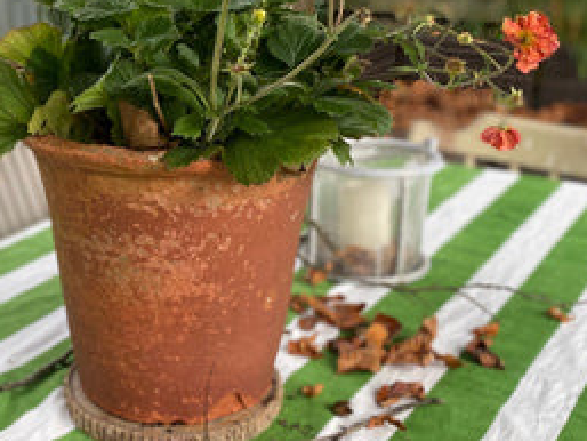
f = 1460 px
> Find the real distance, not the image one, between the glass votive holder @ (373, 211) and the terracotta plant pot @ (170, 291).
36.4 centimetres
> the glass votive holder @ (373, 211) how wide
11.9 centimetres
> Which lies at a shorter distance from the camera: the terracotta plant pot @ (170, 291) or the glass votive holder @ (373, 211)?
The terracotta plant pot
